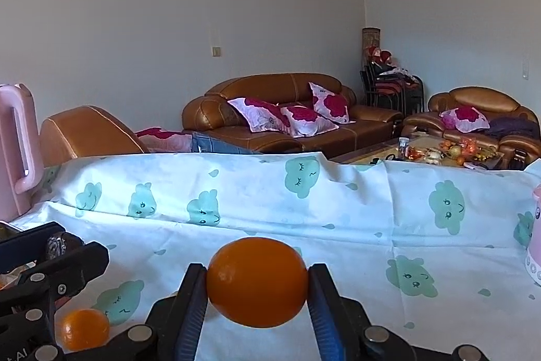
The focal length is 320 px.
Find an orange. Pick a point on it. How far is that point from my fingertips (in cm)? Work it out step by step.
Where the fingertips would meet: at (257, 277), depth ~ 12.9 cm
Orange: at (258, 278), depth ~ 10.8 cm
Forward = object depth - fingertip depth = 10.8 - 12.9 = -2.1 cm
Right of the fingertips ~ 0.0 cm
Down from the fingertips ~ -0.6 cm
Distance = sqrt(forward**2 + right**2 + down**2) = sqrt((-2.1)**2 + 0.0**2 + (-0.6)**2) = 2.2 cm
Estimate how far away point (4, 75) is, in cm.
159.6
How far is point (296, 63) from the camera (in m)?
3.277
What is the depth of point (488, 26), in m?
2.703
